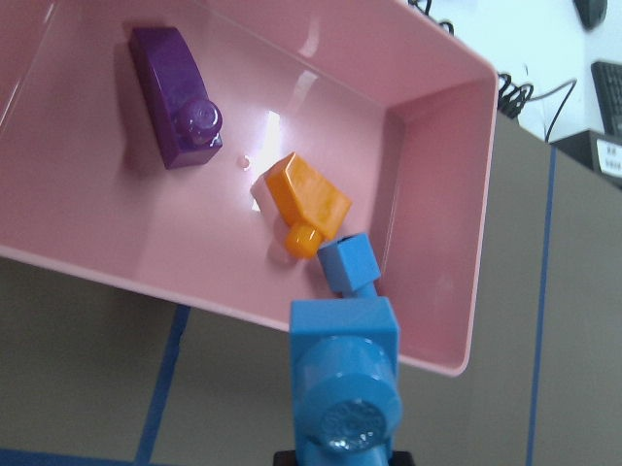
Is the purple block at [187, 120] lost if only the left half of the frame is kept?
no
In a pixel editor, which arrow, right or left, would you hold to drag a marker placed on the purple block at [187, 120] over to the orange block at [314, 208]?
right
